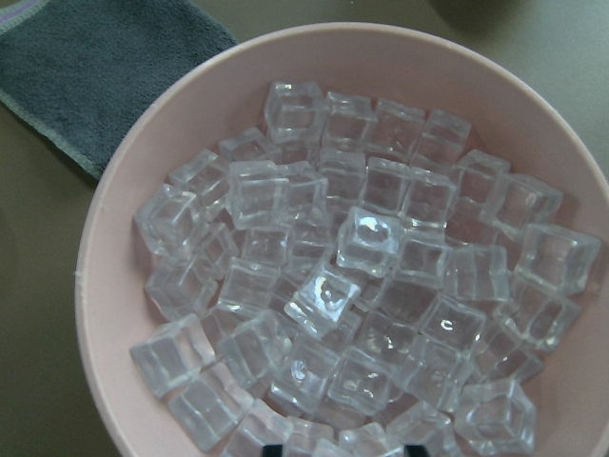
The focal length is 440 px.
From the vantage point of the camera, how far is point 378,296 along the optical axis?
0.204 metres

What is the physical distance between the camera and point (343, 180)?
21.1cm

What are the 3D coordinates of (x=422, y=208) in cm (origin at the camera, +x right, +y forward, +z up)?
(5.5, 20.7, 0.9)

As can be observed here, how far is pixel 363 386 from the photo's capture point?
0.195 m

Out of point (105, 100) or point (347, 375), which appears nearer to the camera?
point (347, 375)

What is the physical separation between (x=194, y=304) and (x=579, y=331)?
0.525ft

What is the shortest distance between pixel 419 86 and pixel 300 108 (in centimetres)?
5.6

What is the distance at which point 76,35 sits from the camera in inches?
10.86

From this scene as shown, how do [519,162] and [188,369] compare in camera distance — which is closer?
[188,369]

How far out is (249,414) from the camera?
18.0 cm

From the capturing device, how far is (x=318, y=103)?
209mm

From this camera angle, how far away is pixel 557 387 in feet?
0.571

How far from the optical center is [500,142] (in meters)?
0.203

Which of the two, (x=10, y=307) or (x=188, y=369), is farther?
(x=10, y=307)

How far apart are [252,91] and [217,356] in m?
0.118

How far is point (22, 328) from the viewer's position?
240mm

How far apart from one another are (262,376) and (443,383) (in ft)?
0.258

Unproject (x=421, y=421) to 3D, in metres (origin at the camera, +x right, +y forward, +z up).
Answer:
(0.049, 0.187, -0.082)

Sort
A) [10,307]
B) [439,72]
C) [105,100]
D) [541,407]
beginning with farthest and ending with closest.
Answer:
[105,100] > [10,307] > [439,72] > [541,407]

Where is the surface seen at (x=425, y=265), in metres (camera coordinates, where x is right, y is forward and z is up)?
(0.054, 0.199, -0.017)

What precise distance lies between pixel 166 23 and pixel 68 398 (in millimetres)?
226

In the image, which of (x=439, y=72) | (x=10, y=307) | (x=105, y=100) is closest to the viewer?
(x=439, y=72)

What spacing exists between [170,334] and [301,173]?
9.2cm
